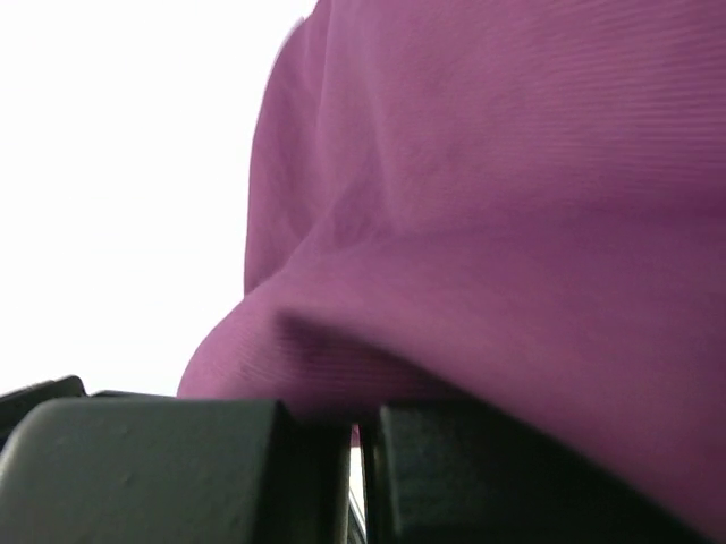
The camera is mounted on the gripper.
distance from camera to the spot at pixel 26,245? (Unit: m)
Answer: Roughly 0.488m.
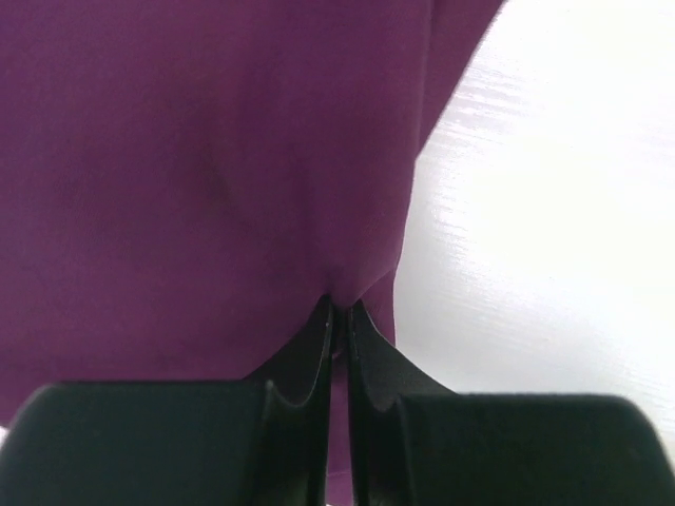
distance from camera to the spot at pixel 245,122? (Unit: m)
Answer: Roughly 0.138m.
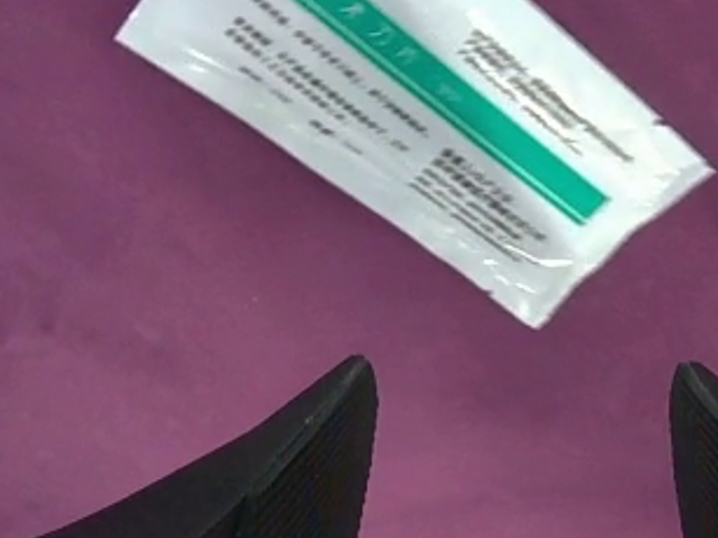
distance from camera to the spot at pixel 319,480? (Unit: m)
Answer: Roughly 0.113m.
